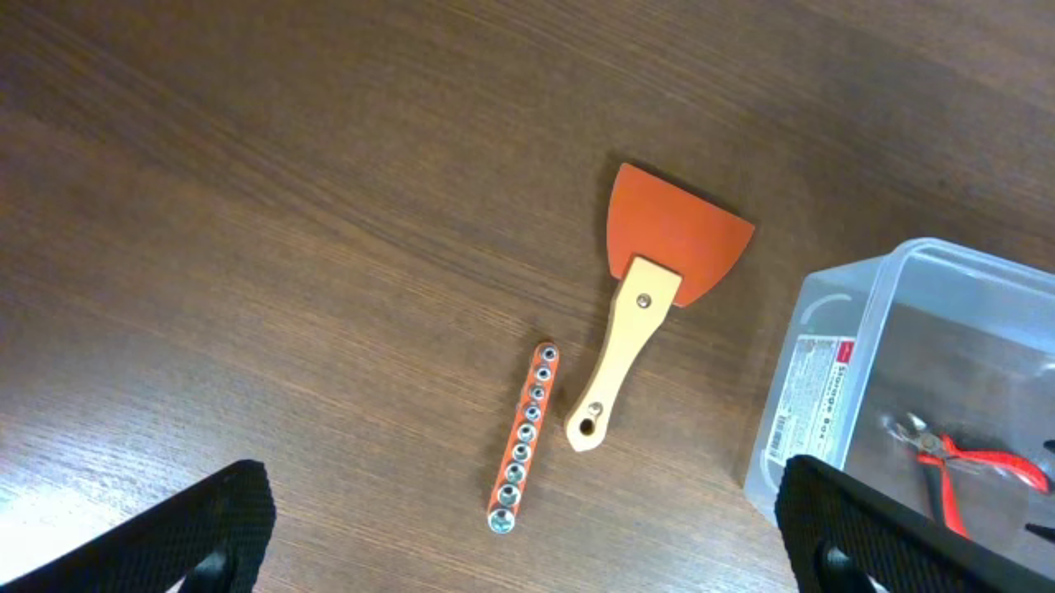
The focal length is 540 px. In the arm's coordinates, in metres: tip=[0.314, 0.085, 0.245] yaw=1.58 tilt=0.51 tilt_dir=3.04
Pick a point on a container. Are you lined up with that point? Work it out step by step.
Container: pixel (920, 338)
Where the gripper would land: (501, 368)
Gap right in the image ≈ 0.292 m
Gap up in the image ≈ 0.023 m
Image right, in the arm's axes = (cos(yaw), sin(yaw)) = (cos(1.58), sin(1.58)) = (-0.009, 1.000)
Image up, in the arm's axes = (-sin(yaw), cos(yaw)) = (-1.000, -0.009)
Move = gap right × image right + gap up × image up = 0.292 × (-0.009, 1.000) + 0.023 × (-1.000, -0.009) = (-0.026, 0.292) m
Goal = tip + move = (0.314, 0.085) + (-0.026, 0.292) = (0.288, 0.377) m
Length of the move = √((-0.026)² + 0.292²) = 0.293 m
Lined up (within 0.02 m)? 0.293 ≥ 0.02, so no
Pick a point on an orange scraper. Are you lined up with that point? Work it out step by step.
Orange scraper: pixel (679, 239)
Where the gripper would land: (501, 368)
Gap right in the image ≈ 0.114 m
Gap up in the image ≈ 0.086 m
Image right, in the arm's axes = (cos(yaw), sin(yaw)) = (cos(1.58), sin(1.58)) = (-0.009, 1.000)
Image up, in the arm's axes = (-sin(yaw), cos(yaw)) = (-1.000, -0.009)
Move = gap right × image right + gap up × image up = 0.114 × (-0.009, 1.000) + 0.086 × (-1.000, -0.009) = (-0.087, 0.113) m
Goal = tip + move = (0.314, 0.085) + (-0.087, 0.113) = (0.227, 0.198) m
Length of the move = √((-0.087)² + 0.113²) = 0.143 m
Lined up (within 0.02 m)? 0.143 ≥ 0.02, so no
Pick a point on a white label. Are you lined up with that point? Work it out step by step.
White label: pixel (811, 394)
Where the gripper would land: (501, 368)
Gap right in the image ≈ 0.178 m
Gap up in the image ≈ -0.009 m
Image right, in the arm's axes = (cos(yaw), sin(yaw)) = (cos(1.58), sin(1.58)) = (-0.009, 1.000)
Image up, in the arm's axes = (-sin(yaw), cos(yaw)) = (-1.000, -0.009)
Move = gap right × image right + gap up × image up = 0.178 × (-0.009, 1.000) + (-0.009) × (-1.000, -0.009) = (0.007, 0.178) m
Goal = tip + move = (0.314, 0.085) + (0.007, 0.178) = (0.321, 0.263) m
Length of the move = √(0.007² + 0.178²) = 0.178 m
Lined up (within 0.02 m)? 0.178 ≥ 0.02, so no
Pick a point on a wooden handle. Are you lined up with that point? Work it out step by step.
Wooden handle: pixel (647, 290)
Where the gripper would land: (501, 368)
Gap right in the image ≈ 0.092 m
Gap up in the image ≈ 0.052 m
Image right, in the arm's axes = (cos(yaw), sin(yaw)) = (cos(1.58), sin(1.58)) = (-0.009, 1.000)
Image up, in the arm's axes = (-sin(yaw), cos(yaw)) = (-1.000, -0.009)
Move = gap right × image right + gap up × image up = 0.092 × (-0.009, 1.000) + 0.052 × (-1.000, -0.009) = (-0.053, 0.092) m
Goal = tip + move = (0.314, 0.085) + (-0.053, 0.092) = (0.261, 0.177) m
Length of the move = √((-0.053)² + 0.092²) = 0.106 m
Lined up (within 0.02 m)? 0.106 ≥ 0.02, so no
